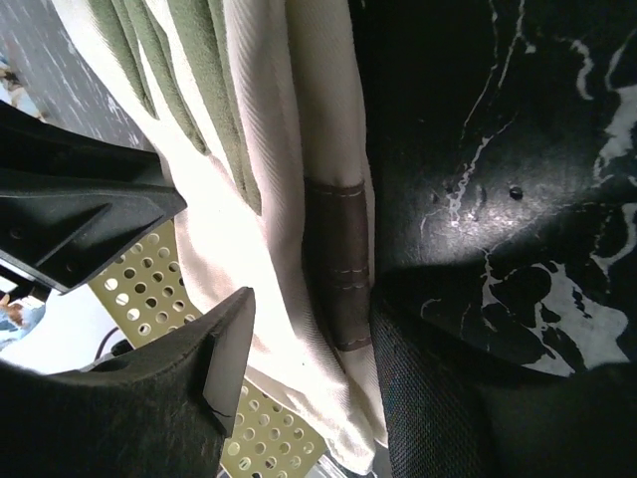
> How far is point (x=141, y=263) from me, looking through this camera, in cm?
roughly 32.3 centimeters
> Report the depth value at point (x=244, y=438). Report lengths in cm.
roughly 31.3 centimeters
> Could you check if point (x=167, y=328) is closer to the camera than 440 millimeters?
yes
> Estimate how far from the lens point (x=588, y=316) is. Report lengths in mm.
roughly 86 millimeters
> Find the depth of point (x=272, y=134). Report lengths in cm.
roughly 8.5 centimeters
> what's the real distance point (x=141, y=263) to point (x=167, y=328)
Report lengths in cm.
roughly 5.8 centimeters
